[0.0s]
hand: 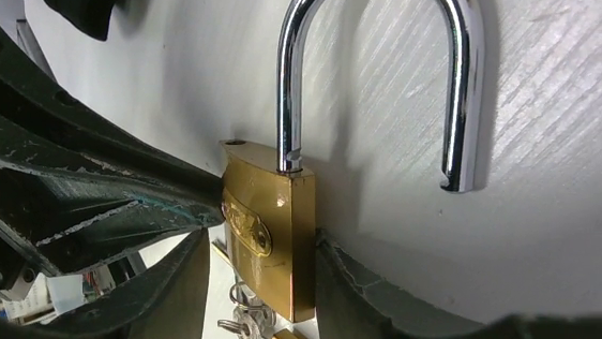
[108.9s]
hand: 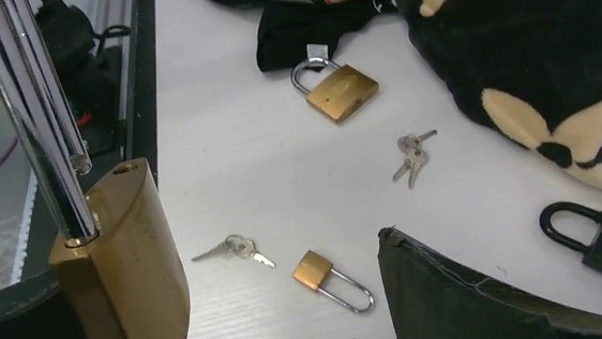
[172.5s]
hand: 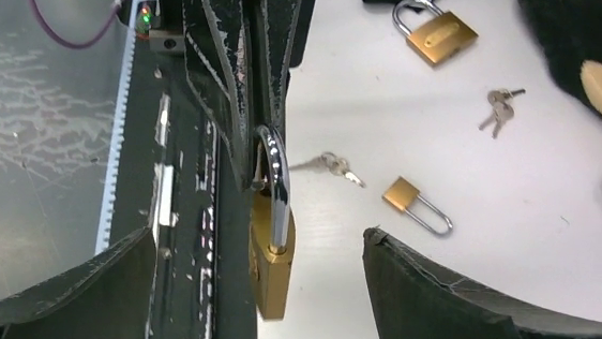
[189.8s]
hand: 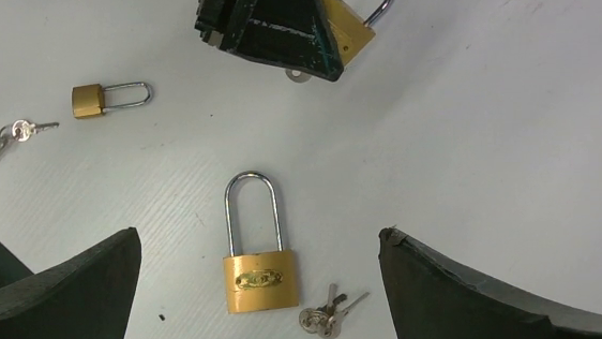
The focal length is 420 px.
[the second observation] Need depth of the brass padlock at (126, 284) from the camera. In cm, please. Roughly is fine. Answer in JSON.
{"estimate_cm": 10}
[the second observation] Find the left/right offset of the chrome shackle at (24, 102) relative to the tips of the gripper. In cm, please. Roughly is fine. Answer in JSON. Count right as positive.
{"right_cm": -4}
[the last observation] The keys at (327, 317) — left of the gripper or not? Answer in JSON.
{"estimate": false}
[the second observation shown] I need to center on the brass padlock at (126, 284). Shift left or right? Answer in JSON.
{"estimate": "left"}
